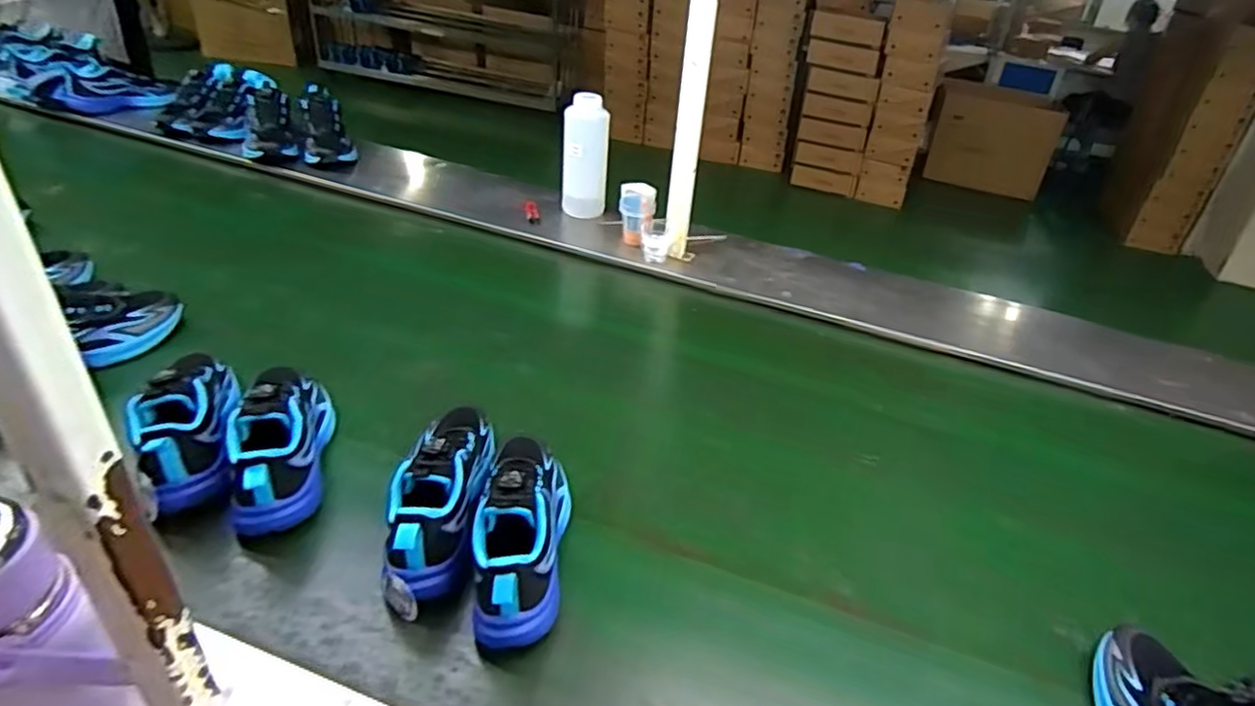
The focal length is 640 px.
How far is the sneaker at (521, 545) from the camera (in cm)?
65.3
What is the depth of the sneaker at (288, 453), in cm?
72.4
